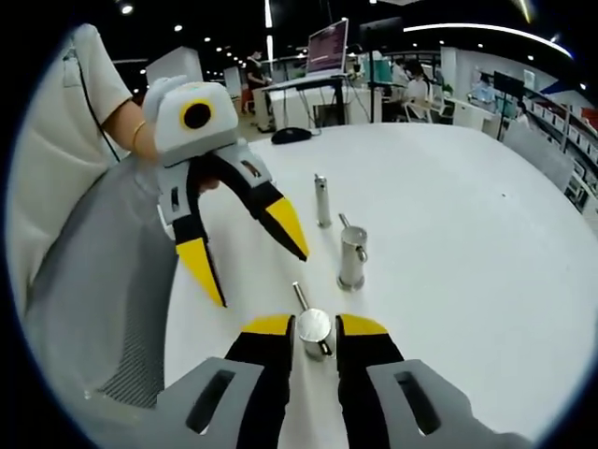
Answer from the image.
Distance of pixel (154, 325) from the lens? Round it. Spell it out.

Seven inches

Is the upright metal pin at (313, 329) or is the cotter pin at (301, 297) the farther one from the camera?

The cotter pin

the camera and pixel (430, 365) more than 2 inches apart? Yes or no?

Yes

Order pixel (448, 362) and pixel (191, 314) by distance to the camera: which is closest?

Pixel (448, 362)

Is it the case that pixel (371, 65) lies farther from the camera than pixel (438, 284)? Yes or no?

Yes

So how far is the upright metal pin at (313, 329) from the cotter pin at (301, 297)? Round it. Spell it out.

Three inches

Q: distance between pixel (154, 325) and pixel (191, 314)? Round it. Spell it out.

Three inches

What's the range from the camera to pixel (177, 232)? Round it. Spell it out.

Four inches

